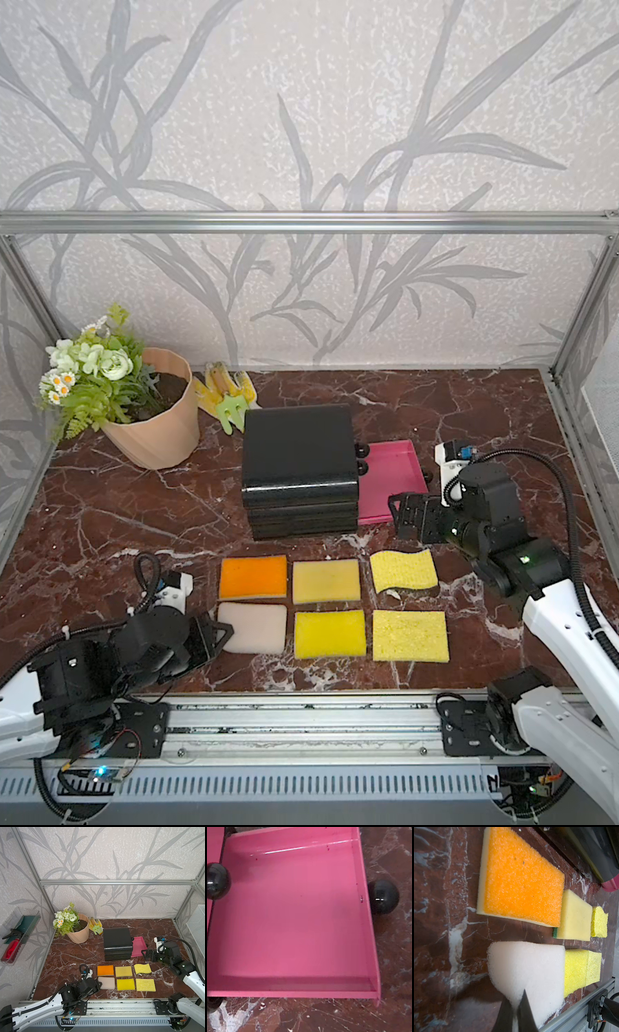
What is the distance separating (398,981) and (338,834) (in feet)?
0.494

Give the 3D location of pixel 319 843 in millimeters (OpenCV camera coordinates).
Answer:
(8, -91, 322)

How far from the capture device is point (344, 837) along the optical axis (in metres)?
0.319

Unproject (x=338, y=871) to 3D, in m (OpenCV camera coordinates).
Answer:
(0.026, -0.058, 0.314)

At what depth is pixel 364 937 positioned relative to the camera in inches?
11.16

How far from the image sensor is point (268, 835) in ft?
1.014

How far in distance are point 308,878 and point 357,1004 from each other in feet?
0.424

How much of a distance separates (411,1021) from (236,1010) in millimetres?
158

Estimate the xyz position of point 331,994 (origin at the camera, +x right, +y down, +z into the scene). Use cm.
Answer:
(1.4, 4.9, 24.0)

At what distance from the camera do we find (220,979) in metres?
0.277

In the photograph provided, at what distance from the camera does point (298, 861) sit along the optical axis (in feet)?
1.056

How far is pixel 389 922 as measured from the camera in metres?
0.298

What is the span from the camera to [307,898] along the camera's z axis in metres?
0.307

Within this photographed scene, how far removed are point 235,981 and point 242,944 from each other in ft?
0.123

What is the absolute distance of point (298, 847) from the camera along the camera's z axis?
0.326 metres

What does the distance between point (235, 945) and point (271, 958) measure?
4.2 centimetres

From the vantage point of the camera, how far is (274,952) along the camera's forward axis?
28.9cm

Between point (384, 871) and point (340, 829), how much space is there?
60 millimetres
